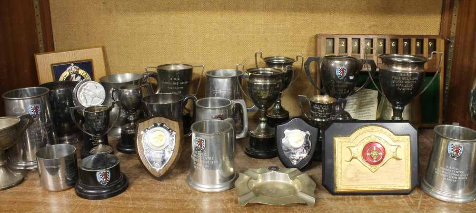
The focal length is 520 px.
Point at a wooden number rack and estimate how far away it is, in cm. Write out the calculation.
Pixel: (399, 48)
Endpoints: (318, 33), (443, 83)
Size in pixels = sqrt((443 - 318)^2 + (83 - 33)^2) = 135 px
Actual size: about 29.5 cm
Distance = focal length * actual size / size in pixels = 520 * 29.5 / 135 = 113.6 cm
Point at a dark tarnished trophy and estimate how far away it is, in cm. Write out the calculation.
Pixel: (263, 100)
Endpoints: (261, 158), (263, 68)
Size in pixels = sqrt((263 - 261)^2 + (158 - 68)^2) = 90 px
Actual size: about 17.4 cm
Distance = focal length * actual size / size in pixels = 520 * 17.4 / 90 = 100.5 cm
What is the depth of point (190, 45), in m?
1.208
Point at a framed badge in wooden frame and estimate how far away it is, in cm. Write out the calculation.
Pixel: (370, 158)
Endpoints: (323, 158), (417, 157)
Size in pixels = sqrt((417 - 323)^2 + (158 - 157)^2) = 94 px
Actual size: about 15.7 cm
Distance = focal length * actual size / size in pixels = 520 * 15.7 / 94 = 86.9 cm
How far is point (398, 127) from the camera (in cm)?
86.5
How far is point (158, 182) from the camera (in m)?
0.899
